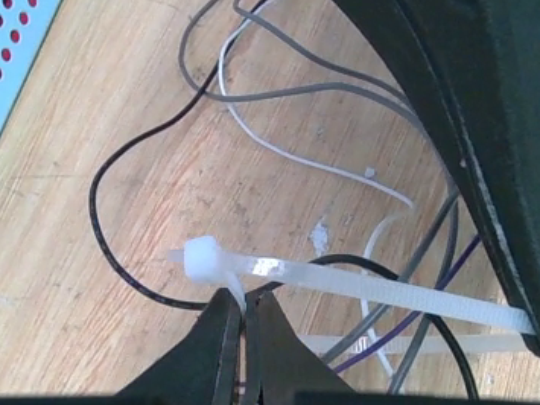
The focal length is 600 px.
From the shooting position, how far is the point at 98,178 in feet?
1.08

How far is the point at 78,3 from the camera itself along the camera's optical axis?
0.42 metres

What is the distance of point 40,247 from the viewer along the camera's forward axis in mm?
327

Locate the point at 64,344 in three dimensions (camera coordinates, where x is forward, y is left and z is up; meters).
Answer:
(0.288, 0.102, -0.071)

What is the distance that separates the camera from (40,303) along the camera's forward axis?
307 millimetres

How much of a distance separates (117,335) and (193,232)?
0.06 meters

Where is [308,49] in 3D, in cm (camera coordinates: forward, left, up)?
(30.7, -1.9, 7.7)

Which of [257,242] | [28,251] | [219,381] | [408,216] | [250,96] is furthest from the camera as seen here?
[28,251]

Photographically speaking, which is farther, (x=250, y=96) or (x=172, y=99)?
(x=172, y=99)

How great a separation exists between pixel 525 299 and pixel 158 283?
0.19 m

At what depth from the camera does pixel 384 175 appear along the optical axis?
25.6 cm

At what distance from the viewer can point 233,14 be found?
34.5 centimetres

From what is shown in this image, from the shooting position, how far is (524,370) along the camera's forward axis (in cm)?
19.9

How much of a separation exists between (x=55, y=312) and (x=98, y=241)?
4.3 cm

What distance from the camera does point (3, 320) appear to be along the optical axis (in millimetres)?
313

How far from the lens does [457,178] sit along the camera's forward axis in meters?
0.13

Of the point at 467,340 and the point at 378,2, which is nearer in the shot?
the point at 378,2

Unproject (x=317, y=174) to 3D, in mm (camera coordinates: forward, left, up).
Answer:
(270, -21, 12)

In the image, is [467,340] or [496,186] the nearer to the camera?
[496,186]

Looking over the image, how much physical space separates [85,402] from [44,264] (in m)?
0.31

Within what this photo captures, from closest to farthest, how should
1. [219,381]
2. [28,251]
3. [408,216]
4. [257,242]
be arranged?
[219,381], [408,216], [257,242], [28,251]
